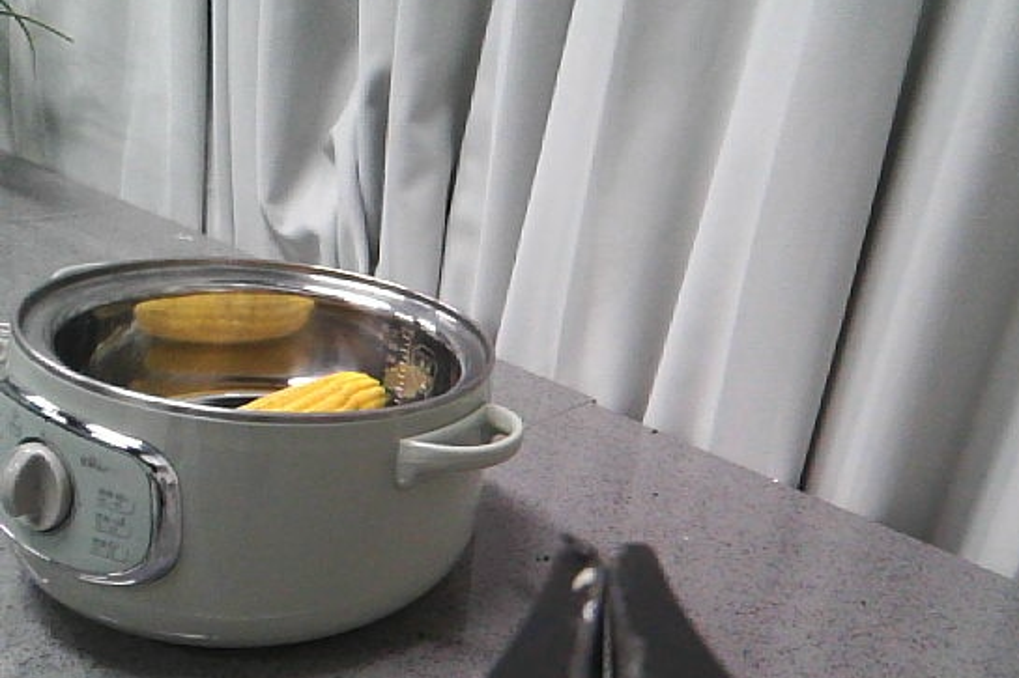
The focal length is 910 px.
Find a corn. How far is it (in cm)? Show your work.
Location: (343, 389)
Endpoints: (262, 396), (383, 389)
Apparent size = √((383 − 262)² + (396 − 389)²) = 121 px
Real size ≈ 7.0 cm
Distance = focal length × real size ÷ apparent size = 910 × 7.0 ÷ 121 = 52.6 cm
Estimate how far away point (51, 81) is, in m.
1.236
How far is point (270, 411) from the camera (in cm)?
39.3
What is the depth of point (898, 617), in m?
0.594
